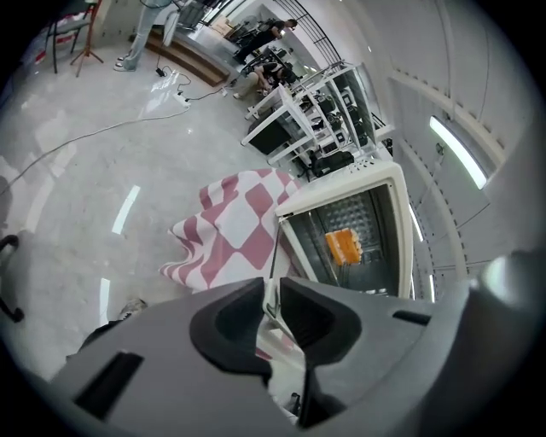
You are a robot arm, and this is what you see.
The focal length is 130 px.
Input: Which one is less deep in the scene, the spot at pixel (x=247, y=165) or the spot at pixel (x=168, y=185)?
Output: The spot at pixel (x=168, y=185)
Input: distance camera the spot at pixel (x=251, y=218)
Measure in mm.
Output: 259 mm
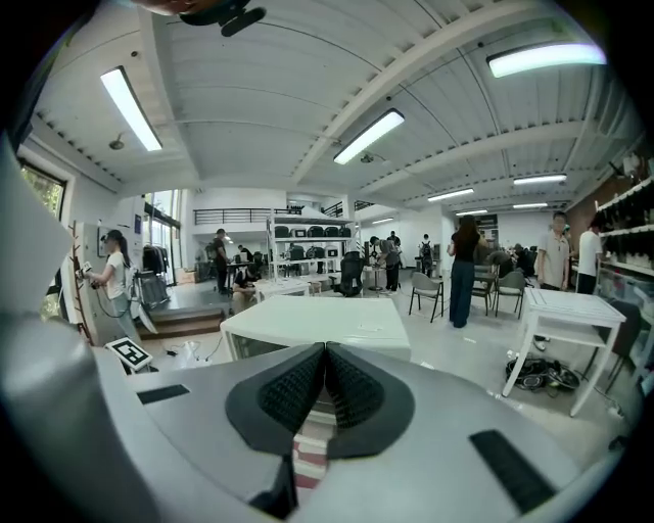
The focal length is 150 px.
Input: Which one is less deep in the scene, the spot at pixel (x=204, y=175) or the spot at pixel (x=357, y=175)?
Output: The spot at pixel (x=204, y=175)
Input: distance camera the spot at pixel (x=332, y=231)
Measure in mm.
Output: 3216 mm
